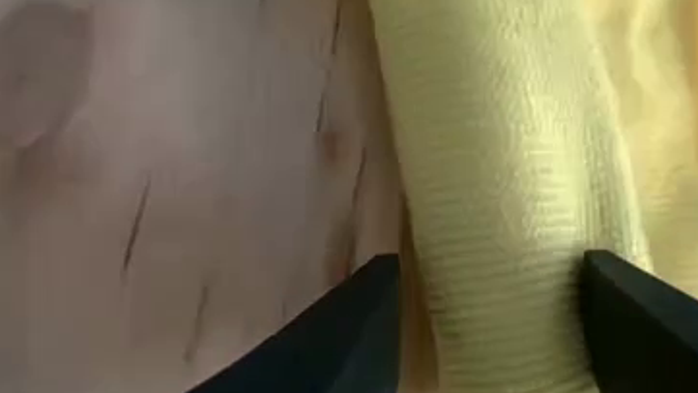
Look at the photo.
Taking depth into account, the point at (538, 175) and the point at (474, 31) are 2.7 cm apart.
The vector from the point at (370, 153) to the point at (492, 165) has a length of 2.6 cm.
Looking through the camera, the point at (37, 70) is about 10.7 cm away.
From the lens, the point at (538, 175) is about 10.3 cm away.
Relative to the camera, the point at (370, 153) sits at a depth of 12.0 cm.
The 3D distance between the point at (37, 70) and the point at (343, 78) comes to 5.0 cm.
